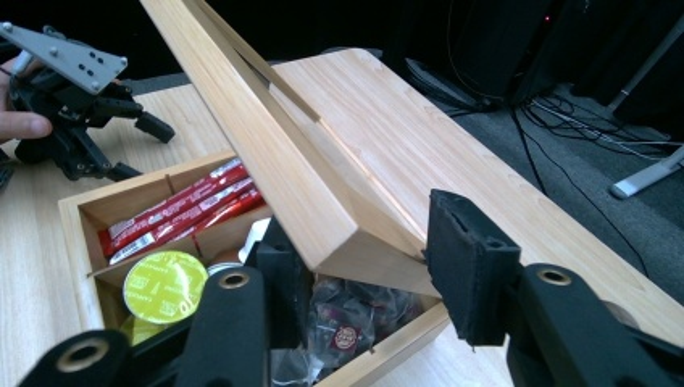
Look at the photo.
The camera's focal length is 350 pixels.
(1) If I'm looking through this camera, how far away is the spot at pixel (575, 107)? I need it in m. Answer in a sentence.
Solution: Along the camera's viewing axis, the spot at pixel (575, 107) is 1.80 m out.
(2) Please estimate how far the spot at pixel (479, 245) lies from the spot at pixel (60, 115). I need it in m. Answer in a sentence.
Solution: The spot at pixel (479, 245) and the spot at pixel (60, 115) are 0.39 m apart.
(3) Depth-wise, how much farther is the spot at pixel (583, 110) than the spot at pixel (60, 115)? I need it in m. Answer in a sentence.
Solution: The spot at pixel (583, 110) is farther from the camera than the spot at pixel (60, 115) by 1.47 m.
